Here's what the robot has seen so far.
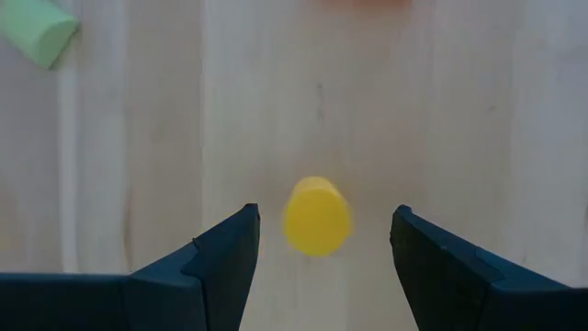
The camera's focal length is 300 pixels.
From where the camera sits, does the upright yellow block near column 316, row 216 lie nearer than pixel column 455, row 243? no
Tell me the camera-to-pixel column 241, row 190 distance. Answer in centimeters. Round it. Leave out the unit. 19
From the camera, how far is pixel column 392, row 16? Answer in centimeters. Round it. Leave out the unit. 18
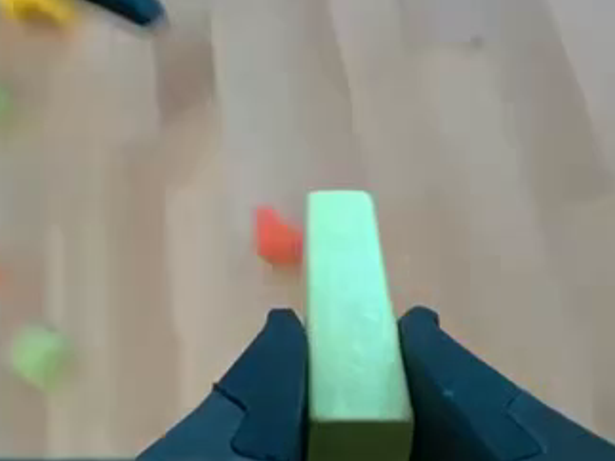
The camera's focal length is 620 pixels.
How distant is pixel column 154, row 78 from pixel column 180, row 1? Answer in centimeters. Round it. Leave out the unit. 8
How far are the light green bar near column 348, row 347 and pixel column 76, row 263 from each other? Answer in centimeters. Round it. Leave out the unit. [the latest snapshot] 38
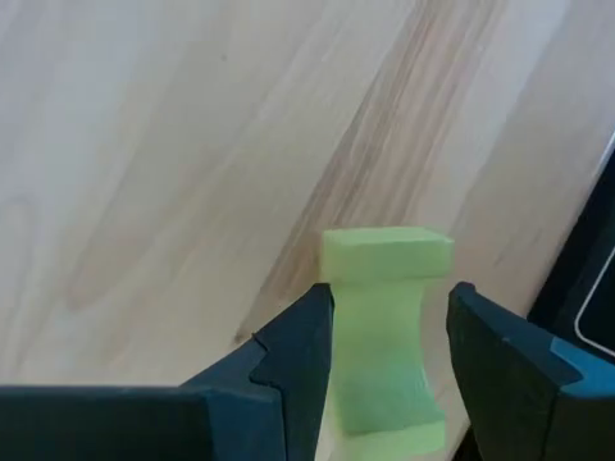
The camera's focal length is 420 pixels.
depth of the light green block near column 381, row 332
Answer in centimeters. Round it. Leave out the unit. 11
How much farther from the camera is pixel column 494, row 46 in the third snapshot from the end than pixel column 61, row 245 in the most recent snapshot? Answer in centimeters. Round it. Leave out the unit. 6
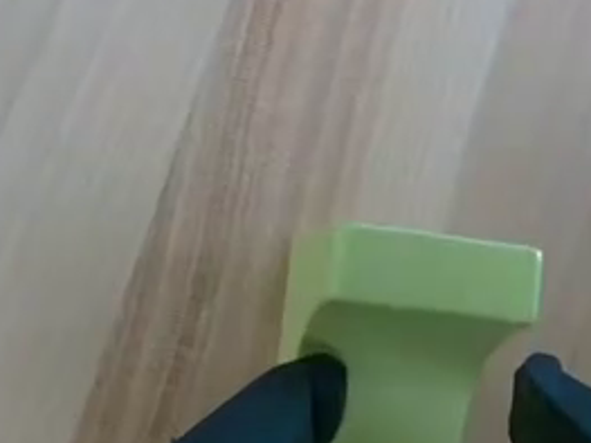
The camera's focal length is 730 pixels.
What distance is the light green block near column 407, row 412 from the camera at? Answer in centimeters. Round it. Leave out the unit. 10
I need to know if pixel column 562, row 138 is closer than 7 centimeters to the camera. no
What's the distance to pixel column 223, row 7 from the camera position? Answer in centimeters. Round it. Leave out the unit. 10
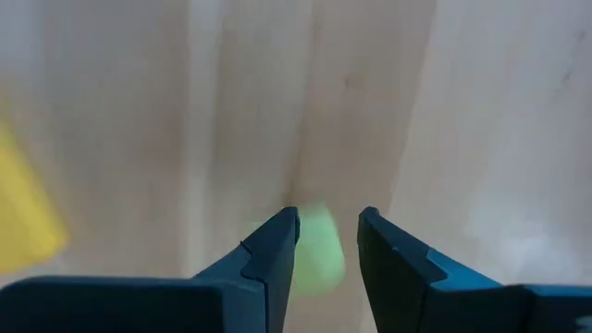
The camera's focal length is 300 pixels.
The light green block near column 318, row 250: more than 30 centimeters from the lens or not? no
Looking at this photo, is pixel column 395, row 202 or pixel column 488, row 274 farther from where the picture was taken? pixel column 488, row 274
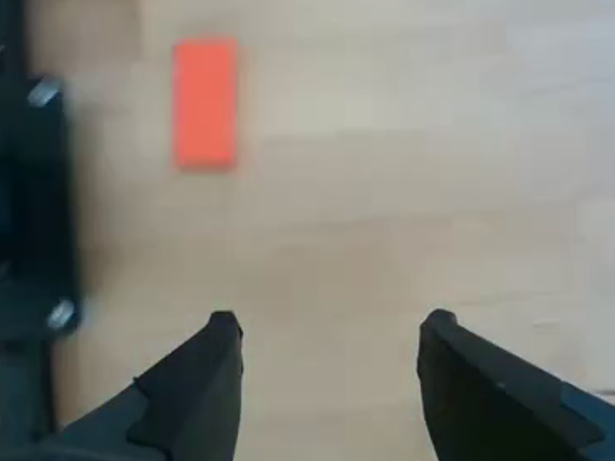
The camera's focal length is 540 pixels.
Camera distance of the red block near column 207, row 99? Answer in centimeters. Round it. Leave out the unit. 27
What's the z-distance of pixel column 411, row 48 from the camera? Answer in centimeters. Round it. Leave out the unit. 29
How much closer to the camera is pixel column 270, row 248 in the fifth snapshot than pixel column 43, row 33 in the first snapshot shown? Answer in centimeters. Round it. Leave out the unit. 10
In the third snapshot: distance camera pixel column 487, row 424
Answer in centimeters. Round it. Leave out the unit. 7
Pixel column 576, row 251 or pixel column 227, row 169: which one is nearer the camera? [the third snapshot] pixel column 227, row 169
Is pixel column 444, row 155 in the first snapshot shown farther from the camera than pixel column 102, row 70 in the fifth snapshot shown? yes
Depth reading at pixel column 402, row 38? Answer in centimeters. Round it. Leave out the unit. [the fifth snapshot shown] 12
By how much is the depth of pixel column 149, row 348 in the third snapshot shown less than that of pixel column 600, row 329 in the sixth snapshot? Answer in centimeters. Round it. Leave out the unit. 17
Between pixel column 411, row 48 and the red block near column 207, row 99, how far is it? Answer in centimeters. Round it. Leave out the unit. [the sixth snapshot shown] 11
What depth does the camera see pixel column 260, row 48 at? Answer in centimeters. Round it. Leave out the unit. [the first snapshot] 18
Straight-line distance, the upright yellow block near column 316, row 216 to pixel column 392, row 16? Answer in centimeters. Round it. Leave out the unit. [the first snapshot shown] 13
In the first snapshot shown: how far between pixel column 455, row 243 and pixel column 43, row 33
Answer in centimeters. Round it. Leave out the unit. 24
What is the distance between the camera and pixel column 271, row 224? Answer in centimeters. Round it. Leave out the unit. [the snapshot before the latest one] 9
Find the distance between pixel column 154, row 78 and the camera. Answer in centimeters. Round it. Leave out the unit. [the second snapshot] 48
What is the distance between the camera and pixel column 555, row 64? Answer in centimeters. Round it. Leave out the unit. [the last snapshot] 29
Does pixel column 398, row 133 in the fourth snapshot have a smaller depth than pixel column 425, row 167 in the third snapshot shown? yes
